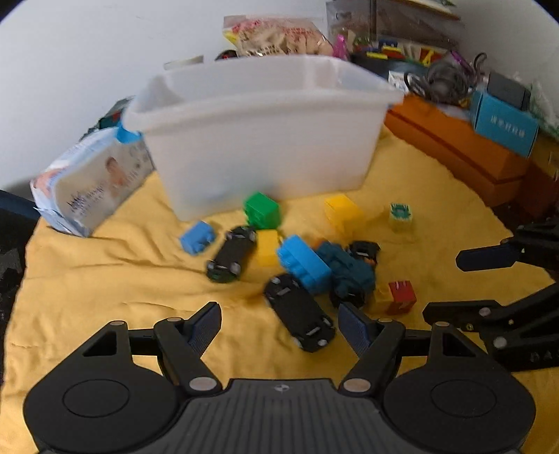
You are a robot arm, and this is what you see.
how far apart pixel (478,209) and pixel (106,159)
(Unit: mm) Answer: Close to 464 mm.
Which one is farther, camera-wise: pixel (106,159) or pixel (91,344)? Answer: Pixel (106,159), it's more distant.
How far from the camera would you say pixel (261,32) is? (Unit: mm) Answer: Approximately 440 mm.
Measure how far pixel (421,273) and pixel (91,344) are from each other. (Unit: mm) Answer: 240 mm or so.
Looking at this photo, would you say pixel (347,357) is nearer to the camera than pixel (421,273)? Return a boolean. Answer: True
